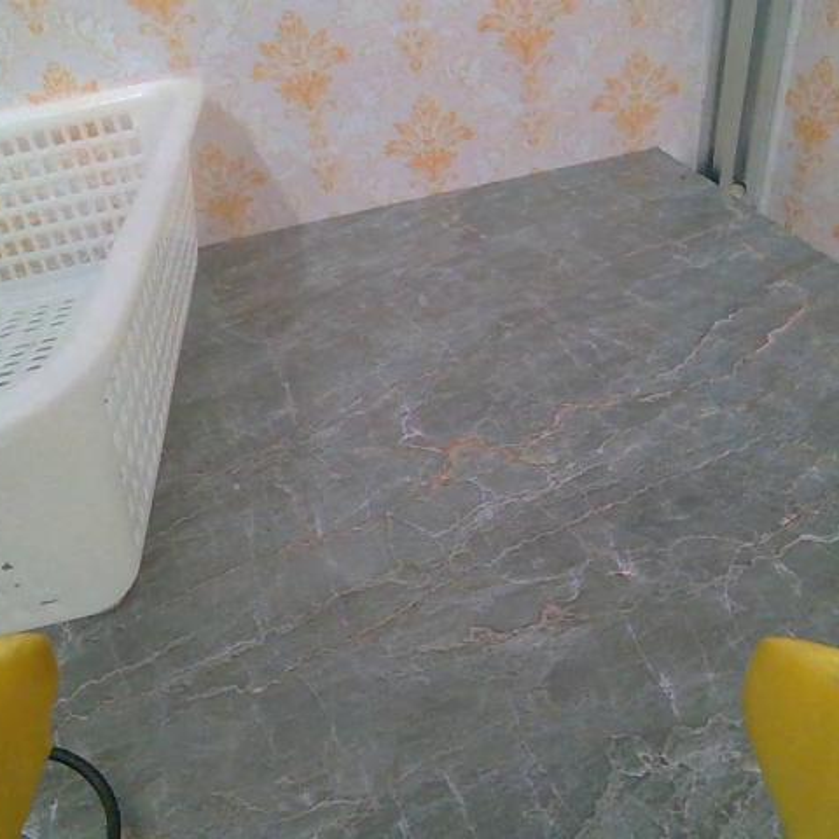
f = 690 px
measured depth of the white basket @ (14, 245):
43 cm
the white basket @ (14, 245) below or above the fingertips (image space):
above
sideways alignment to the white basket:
24 cm to the left
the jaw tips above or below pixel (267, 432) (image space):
below
